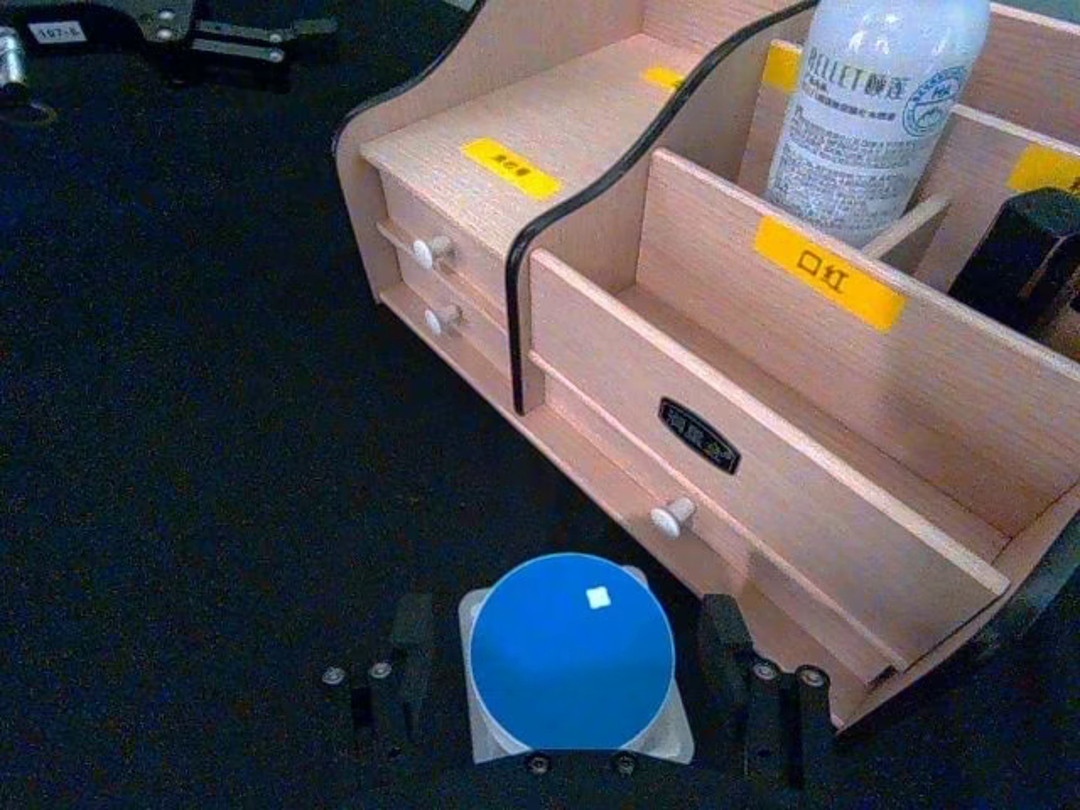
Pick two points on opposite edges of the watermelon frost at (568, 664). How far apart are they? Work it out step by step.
Actual span: about 5.4 cm
Edges: (465, 675), (675, 653)
Span in pixels = sqrt((675 - 465)^2 + (675 - 653)^2) = 211 px
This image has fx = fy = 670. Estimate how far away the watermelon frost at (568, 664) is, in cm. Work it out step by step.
Distance from the camera = focal length * actual span / span in pixels = 670 * 5.4 / 211 = 17.1 cm
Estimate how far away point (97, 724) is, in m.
0.21
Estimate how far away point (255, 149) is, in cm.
43.6
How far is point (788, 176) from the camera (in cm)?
20.7
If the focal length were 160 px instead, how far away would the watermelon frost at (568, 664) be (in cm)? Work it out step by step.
Distance from the camera = focal length * actual span / span in pixels = 160 * 5.4 / 211 = 4.1 cm
